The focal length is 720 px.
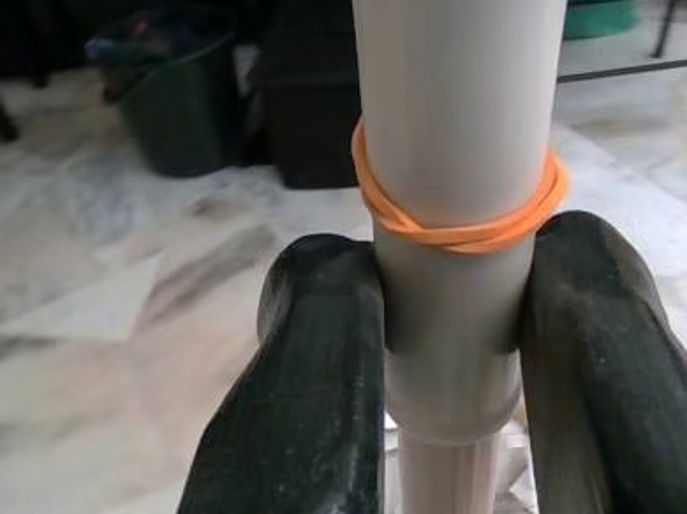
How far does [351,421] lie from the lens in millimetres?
65

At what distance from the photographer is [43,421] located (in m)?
1.022

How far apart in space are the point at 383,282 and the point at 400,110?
2.7 cm

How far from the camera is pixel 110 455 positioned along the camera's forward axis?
3.174 ft

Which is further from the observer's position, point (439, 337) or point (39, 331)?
point (39, 331)

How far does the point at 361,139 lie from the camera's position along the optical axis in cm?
8.0

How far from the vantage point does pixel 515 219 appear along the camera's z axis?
7.6cm

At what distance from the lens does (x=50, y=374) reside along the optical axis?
1088mm

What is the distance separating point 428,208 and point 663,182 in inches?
49.60

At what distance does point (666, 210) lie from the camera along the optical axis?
114.9cm

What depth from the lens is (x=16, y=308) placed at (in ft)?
3.958

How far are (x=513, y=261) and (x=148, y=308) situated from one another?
3.705ft

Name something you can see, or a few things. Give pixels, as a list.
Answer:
- orange rubber band (462, 234)

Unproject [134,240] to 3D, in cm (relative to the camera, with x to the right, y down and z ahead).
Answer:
(-36.2, -3.2, 129.1)

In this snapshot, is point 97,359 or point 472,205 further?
point 97,359

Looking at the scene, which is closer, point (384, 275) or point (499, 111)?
point (499, 111)

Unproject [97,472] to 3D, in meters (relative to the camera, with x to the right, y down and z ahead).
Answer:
(-0.308, 0.271, 0.951)
